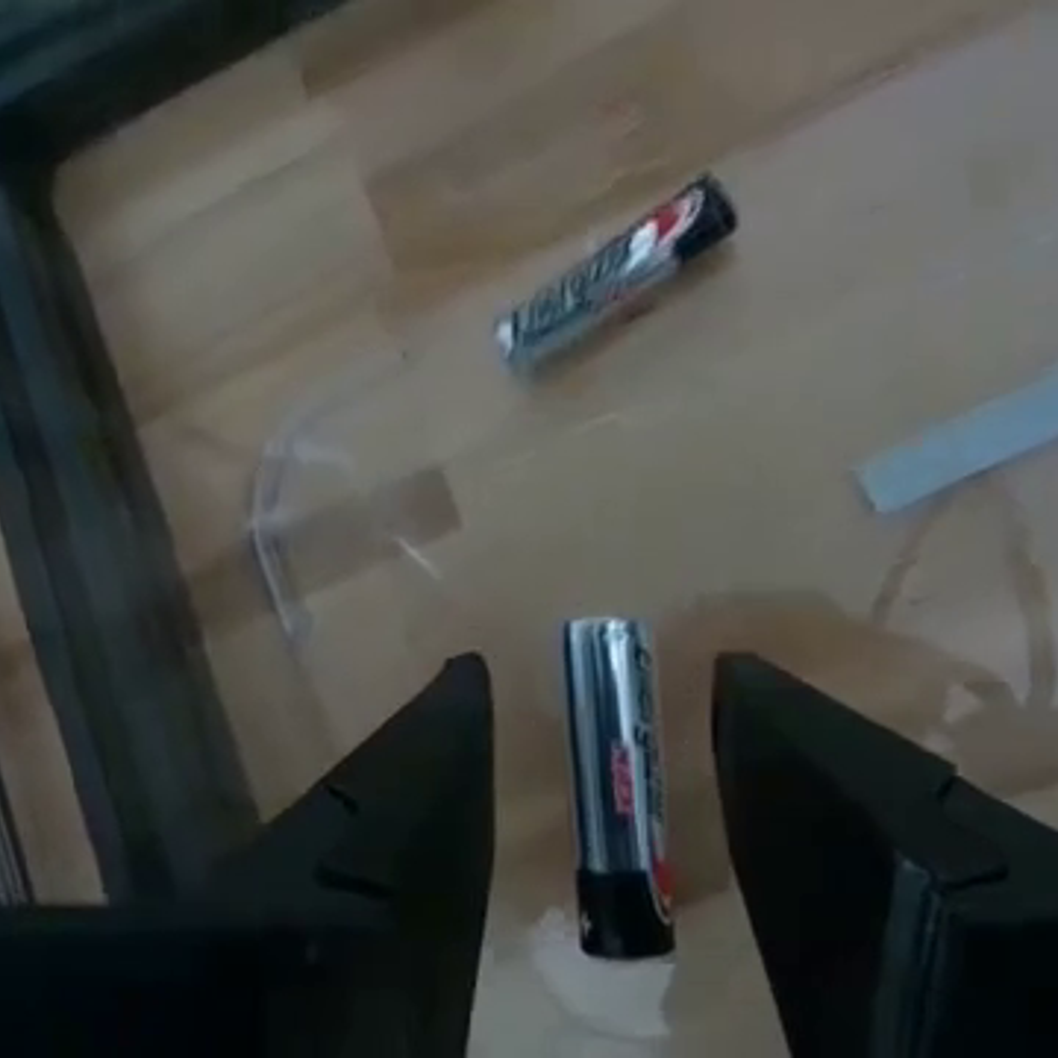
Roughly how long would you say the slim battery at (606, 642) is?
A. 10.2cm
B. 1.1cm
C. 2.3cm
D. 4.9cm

D

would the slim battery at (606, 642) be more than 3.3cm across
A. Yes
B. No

B

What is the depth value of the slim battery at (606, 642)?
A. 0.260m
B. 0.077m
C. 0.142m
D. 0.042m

C

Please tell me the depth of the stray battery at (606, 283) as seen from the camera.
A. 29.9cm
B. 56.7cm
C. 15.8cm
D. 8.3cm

C

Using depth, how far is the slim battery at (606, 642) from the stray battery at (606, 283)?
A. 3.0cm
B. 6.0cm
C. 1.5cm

B

